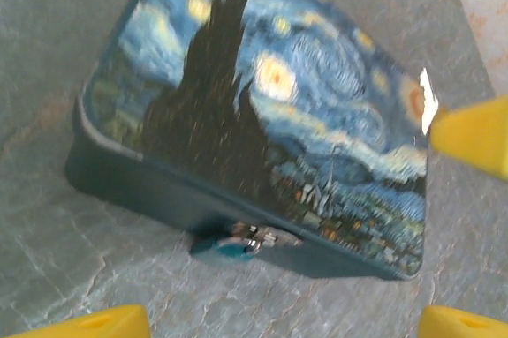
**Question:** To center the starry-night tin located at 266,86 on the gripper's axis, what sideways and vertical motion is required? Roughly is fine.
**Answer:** left 1 centimetre, then up 5 centimetres

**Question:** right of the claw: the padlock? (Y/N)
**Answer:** N

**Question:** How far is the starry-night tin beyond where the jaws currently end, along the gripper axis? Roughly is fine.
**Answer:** about 8 centimetres

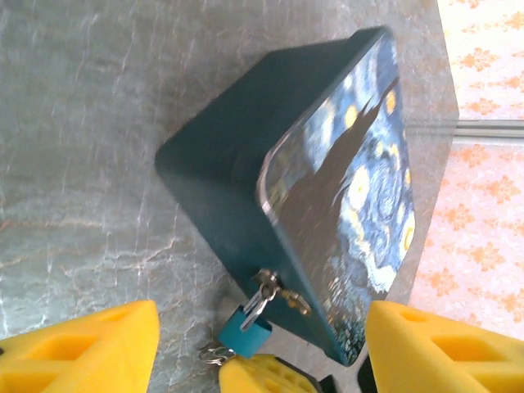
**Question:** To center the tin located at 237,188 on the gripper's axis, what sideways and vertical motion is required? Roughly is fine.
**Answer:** left 1 centimetre, then up 2 centimetres

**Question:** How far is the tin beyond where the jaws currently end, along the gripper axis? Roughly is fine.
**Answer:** about 4 centimetres

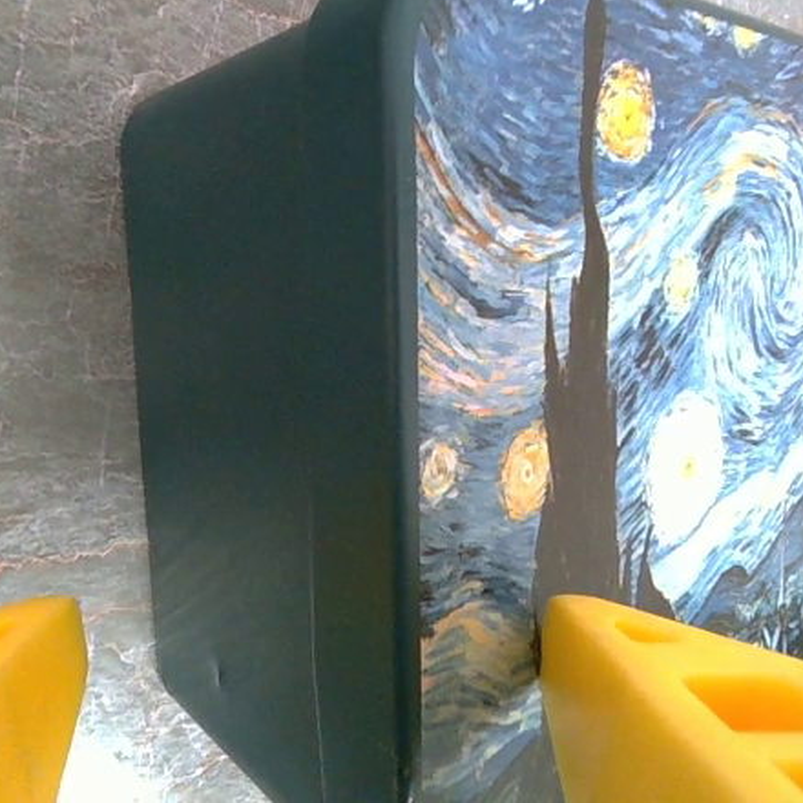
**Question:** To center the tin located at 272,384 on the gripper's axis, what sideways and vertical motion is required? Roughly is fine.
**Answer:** left 0 centimetres, then up 3 centimetres

